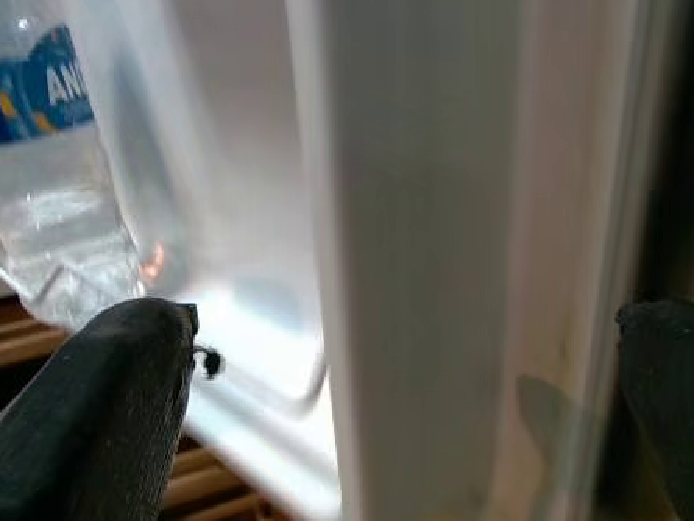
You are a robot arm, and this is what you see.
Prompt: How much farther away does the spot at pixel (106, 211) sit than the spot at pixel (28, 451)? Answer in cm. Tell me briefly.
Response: Estimated 27.6 centimeters.

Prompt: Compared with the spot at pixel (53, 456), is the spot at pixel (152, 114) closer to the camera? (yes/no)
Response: No

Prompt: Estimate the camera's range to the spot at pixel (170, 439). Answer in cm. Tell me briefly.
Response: About 9.3 centimeters.

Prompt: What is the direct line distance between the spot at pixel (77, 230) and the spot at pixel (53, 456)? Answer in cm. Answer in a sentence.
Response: My estimate is 29.7 centimeters.

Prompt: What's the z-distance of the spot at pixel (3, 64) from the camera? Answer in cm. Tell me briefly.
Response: Somewhere near 27.7 centimeters.

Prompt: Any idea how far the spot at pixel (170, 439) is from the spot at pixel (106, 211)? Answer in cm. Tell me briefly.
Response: Roughly 26.9 centimeters in a straight line.

